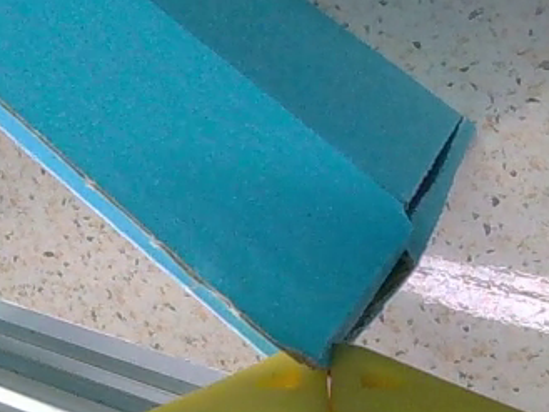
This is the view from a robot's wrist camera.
Query: how far to strafe and how far to raise or lower to aim at the thin blue paper box at pixel (239, 134)
[cm] Format: JSON Count left and up as positive.
Result: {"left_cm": 1.4, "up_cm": 2.7}
Query: Estimate depth: the thin blue paper box at pixel (239, 134). [cm] Format: JSON
Result: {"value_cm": 10.2}
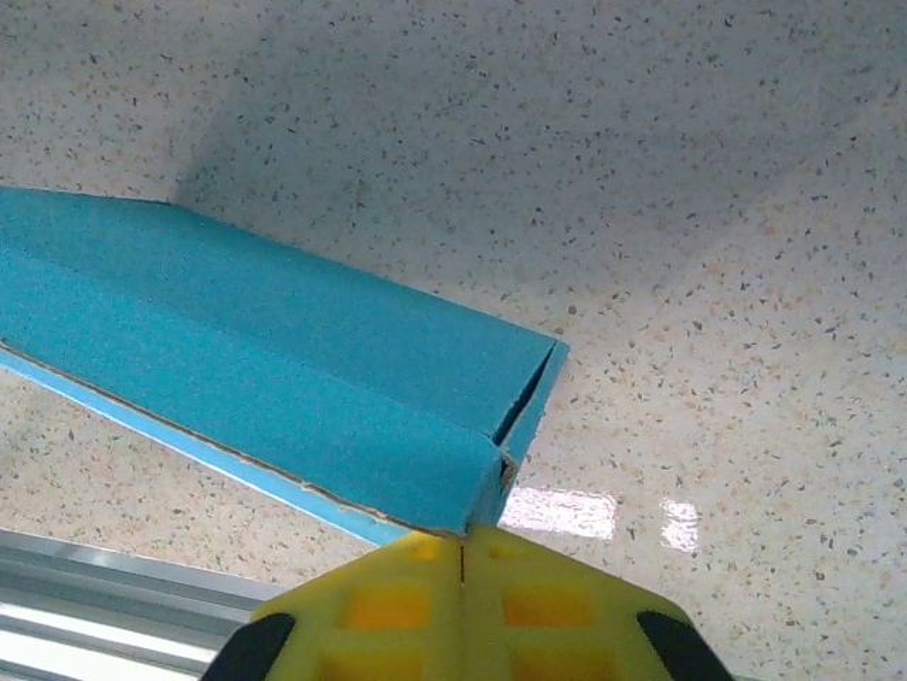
Query: how far to strafe and how far to raise or lower to aim at the thin blue paper box at pixel (379, 405)
[cm] Format: JSON Use signs: + is left and up.
Result: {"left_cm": 1.7, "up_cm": 1.3}
Query: Estimate depth: the thin blue paper box at pixel (379, 405). [cm] Format: JSON
Result: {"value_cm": 11.1}
